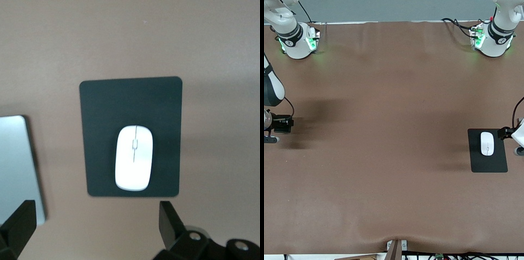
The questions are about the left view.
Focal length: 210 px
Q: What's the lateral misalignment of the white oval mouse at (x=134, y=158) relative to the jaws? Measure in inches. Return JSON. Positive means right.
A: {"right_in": 1.9}
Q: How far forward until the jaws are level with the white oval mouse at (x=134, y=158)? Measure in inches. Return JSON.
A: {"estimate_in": 6.8}
